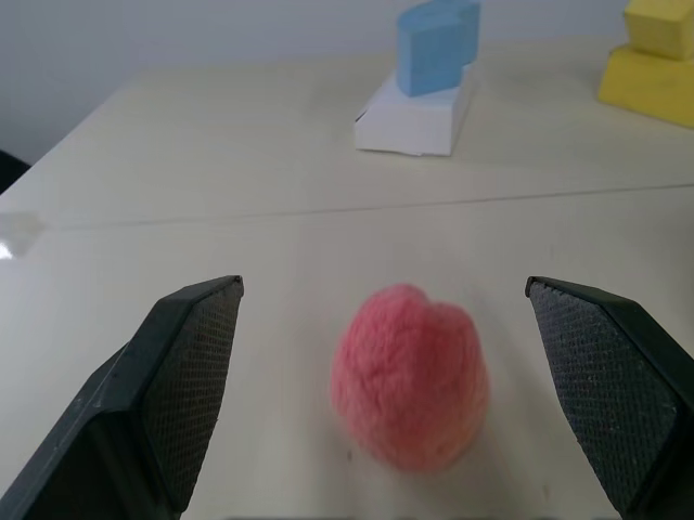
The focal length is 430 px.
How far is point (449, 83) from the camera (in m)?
0.346
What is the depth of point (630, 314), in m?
0.072
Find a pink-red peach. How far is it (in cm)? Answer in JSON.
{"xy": [410, 374], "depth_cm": 13.4}
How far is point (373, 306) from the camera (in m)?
0.151
